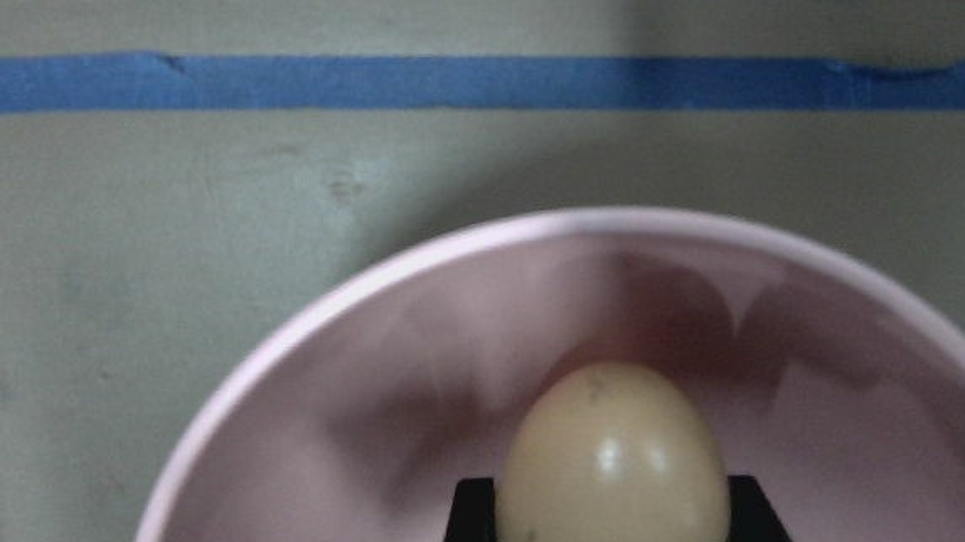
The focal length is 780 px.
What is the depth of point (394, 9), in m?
0.143
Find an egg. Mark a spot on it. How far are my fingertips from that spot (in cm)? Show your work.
Where the fingertips would meet: at (603, 523), depth ≈ 16.0 cm
Egg: at (612, 505), depth ≈ 12.0 cm
Ahead = object depth - fingertip depth = 12.0 - 16.0 = -4.0 cm
Right of the fingertips ≈ -0.2 cm
Down from the fingertips ≈ -1.7 cm
Straight-line distance = √(ahead² + right² + down²) = √((-4.0)² + (-0.2)² + (-1.7)²) = 4.4 cm
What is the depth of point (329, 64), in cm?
14.5
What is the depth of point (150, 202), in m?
0.150
